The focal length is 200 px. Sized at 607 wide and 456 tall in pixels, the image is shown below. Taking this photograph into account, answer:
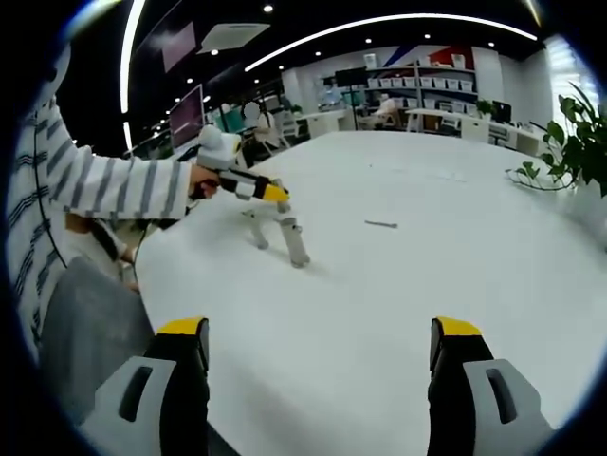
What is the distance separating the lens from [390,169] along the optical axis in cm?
47.1

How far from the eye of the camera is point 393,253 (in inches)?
9.65

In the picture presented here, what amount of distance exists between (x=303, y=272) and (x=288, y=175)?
0.391 meters

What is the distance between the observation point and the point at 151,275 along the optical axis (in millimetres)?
304

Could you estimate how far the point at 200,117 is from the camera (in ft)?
1.987

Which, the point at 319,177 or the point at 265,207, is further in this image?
the point at 319,177

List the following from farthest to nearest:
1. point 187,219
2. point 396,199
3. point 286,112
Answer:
point 286,112 → point 187,219 → point 396,199

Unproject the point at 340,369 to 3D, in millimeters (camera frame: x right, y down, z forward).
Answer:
(23, 118, 145)

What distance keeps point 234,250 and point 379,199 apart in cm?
27.4

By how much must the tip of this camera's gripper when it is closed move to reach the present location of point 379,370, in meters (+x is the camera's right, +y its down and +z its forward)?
(0.052, 0.055, 0.010)

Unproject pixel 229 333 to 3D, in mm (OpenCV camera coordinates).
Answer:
(-94, 113, 191)

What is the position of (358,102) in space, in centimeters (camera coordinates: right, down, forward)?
(91.9, -263.0, 338.7)

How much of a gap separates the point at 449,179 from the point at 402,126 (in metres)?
4.364

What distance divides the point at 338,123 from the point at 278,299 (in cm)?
396.3

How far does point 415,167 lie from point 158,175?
569 mm

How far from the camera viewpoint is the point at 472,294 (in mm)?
164

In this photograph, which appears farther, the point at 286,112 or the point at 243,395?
the point at 286,112

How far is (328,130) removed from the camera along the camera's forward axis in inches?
126.01

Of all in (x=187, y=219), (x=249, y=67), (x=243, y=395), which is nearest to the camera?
(x=243, y=395)

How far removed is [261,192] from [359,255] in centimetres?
20.1

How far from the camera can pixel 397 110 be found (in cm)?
367.3

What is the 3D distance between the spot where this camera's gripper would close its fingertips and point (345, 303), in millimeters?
83

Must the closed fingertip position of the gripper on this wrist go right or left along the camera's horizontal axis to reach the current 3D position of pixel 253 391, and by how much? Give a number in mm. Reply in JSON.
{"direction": "left", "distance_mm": 58}

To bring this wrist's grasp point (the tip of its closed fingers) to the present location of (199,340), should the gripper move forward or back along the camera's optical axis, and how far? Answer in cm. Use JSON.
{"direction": "back", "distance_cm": 5.4}

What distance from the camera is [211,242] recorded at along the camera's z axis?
1.161ft

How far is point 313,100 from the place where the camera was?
492.8cm

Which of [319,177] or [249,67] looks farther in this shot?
[249,67]
